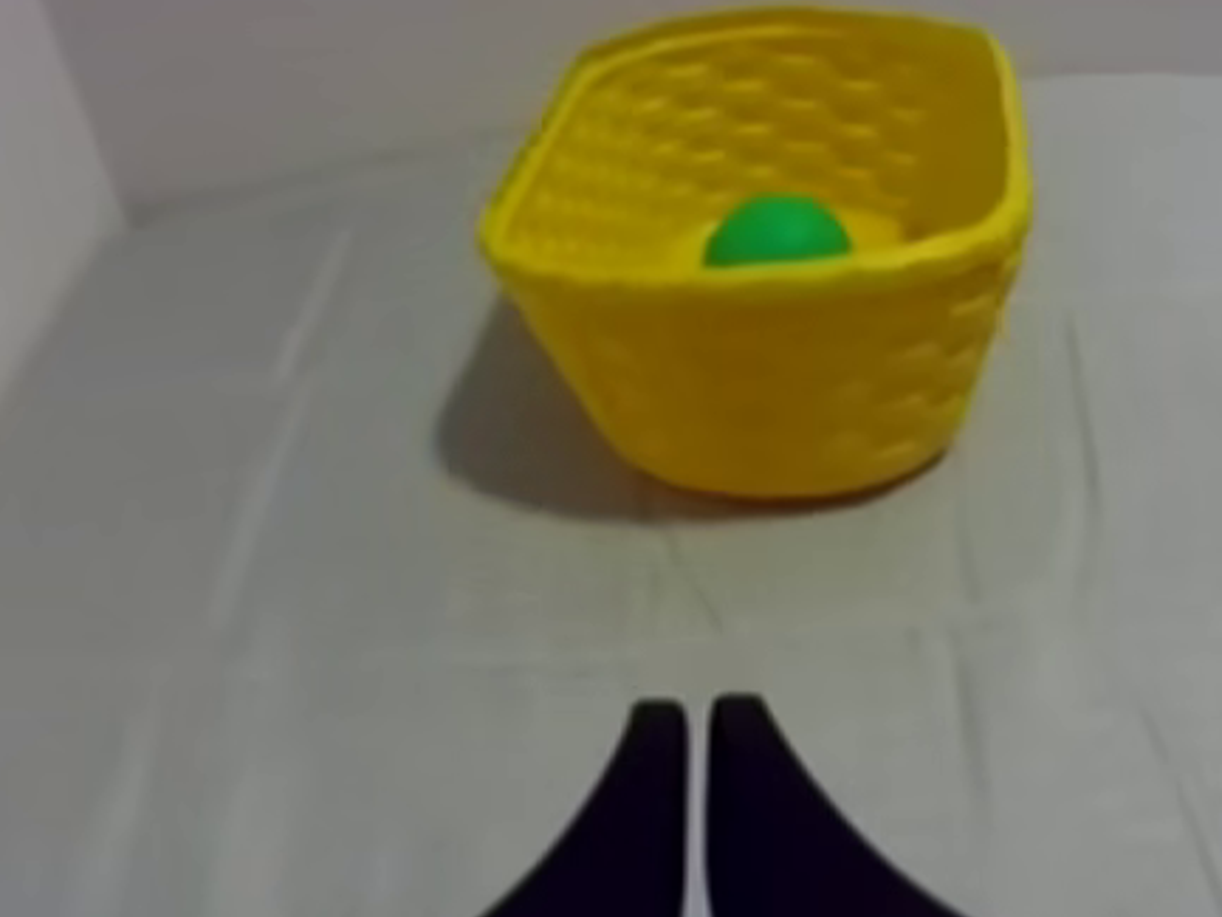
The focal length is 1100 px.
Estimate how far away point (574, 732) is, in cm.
35.0
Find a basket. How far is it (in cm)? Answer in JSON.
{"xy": [794, 390], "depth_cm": 35.5}
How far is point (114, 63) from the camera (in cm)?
62.7
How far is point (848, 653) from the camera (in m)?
0.36
